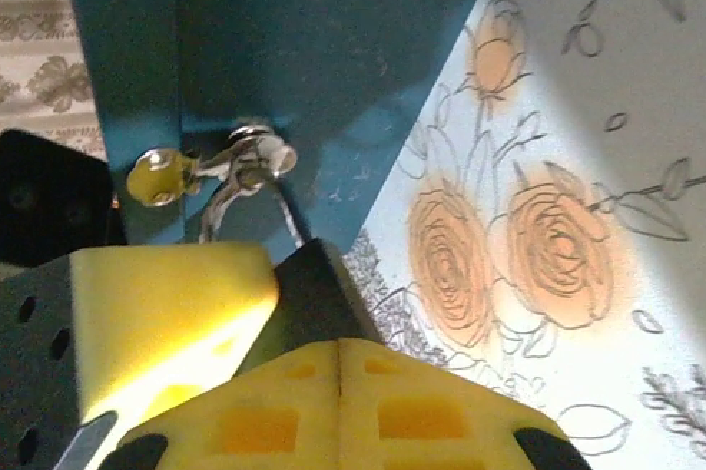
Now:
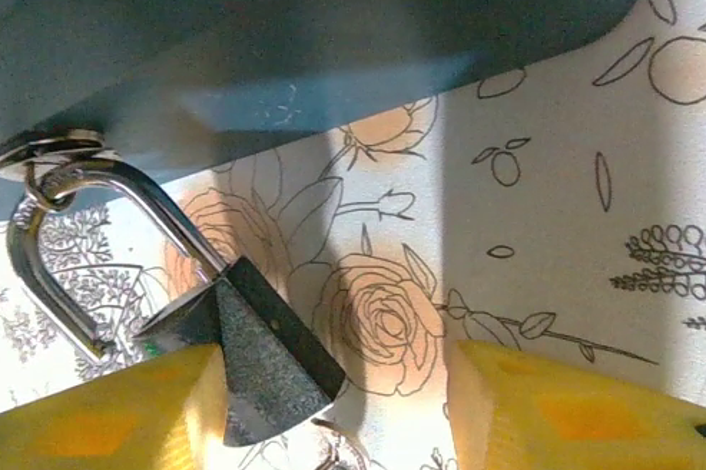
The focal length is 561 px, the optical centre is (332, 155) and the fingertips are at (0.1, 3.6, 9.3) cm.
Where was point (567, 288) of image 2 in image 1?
[685, 123]
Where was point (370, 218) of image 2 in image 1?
[516, 153]
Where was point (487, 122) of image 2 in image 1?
[560, 8]
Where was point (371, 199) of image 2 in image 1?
[512, 136]
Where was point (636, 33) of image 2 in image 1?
out of view
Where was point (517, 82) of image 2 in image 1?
out of view
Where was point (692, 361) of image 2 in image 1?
out of view
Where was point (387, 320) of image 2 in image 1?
[560, 244]
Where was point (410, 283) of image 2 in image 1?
[563, 197]
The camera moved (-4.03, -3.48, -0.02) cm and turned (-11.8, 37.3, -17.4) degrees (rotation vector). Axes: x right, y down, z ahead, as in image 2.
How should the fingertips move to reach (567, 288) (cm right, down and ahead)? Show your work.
Same point in image 1: (685, 123)
Lens distortion: small
Without the rotation = (685, 123) rotated by (11.8, -37.3, 17.4) degrees = (299, 58)
Parallax in x = 299 − 567 = -268 px
Pixels from centre = 299 − 332 = -33 px
Depth = (focal length × move right − pixels from centre × move ahead) ÷ parallax = (561 × (-4.03) − (-33) × (-0.02)) ÷ (-268) = (-2260.83 − 0.66) ÷ (-268) = -2261.49 ÷ (-268) = 8.4 cm
Right of the camera = (x − centre x) × depth ÷ focal length = (567 − 332) × 8.4 ÷ 561 = 3.5 cm
Down from the camera = (y − centre y) × depth ÷ focal length = (288 − 155) × 8.4 ÷ 561 = 2.0 cm
From the fingertips = (right, down, depth) − fingertips = (3.5, 2.0, 8.4) − (0.1, 3.6, 9.3) = (3.4, -1.6, -0.9) cm
Would the fingertips close on that exact spot? maybe
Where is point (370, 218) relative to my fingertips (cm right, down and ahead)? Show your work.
Same point in image 1: (516, 153)
Lens distortion: small
Without the rotation = (516, 153) rotated by (11.8, -37.3, 17.4) degrees = (153, 32)
Parallax in x = 153 − 370 = -217 px
Pixels from centre = 153 − 332 = -179 px
Depth = (focal length × move right − pixels from centre × move ahead) ÷ parallax = (561 × (-4.03) − (-179) × (-0.02)) ÷ (-217) = (-2260.83 − 3.58) ÷ (-217) = -2264.41 ÷ (-217) = 10.4 cm
Right of the camera = (x − centre x) × depth ÷ focal length = (370 − 332) × 10.4 ÷ 561 = 0.7 cm
Down from the camera = (y − centre y) × depth ÷ focal length = (218 − 155) × 10.4 ÷ 561 = 1.2 cm
From the fingertips = (right, down, depth) − fingertips = (0.7, 1.2, 10.4) − (0.1, 3.6, 9.3) = (0.6, -2.4, 1.1) cm
Would the fingertips close on that exact spot? no
